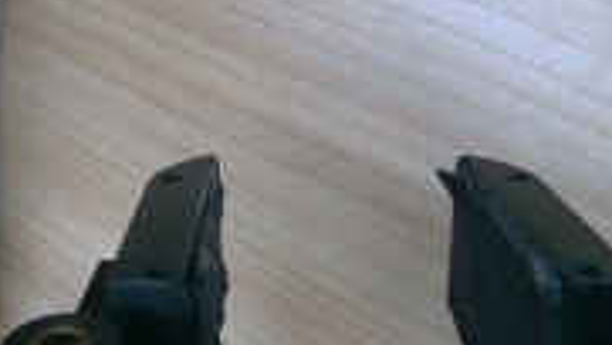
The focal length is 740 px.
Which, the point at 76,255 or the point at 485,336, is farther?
the point at 76,255

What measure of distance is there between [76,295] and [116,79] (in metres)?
0.046

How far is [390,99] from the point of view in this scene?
0.156m

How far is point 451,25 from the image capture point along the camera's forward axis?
0.517ft

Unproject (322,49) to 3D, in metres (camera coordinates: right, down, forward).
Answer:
(0.003, -0.026, 0.157)

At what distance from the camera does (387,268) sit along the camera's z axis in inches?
6.01

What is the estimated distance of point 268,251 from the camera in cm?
15.3

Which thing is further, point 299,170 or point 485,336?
point 299,170

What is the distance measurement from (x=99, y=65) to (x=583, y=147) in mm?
104

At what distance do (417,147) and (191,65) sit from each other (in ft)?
0.167

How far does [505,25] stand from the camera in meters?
0.158

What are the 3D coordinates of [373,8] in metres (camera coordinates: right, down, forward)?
(0.014, -0.035, 0.158)

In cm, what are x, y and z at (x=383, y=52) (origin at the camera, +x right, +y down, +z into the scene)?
(1.6, -2.6, 15.7)

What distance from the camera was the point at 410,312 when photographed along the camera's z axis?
0.152m

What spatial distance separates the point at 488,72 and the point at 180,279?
0.102 meters

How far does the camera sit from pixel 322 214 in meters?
0.153

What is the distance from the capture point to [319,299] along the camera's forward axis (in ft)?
0.498

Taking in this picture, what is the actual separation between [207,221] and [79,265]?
7.0cm

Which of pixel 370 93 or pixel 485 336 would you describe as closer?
pixel 485 336

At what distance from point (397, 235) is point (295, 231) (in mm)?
21

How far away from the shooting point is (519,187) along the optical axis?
0.314 feet
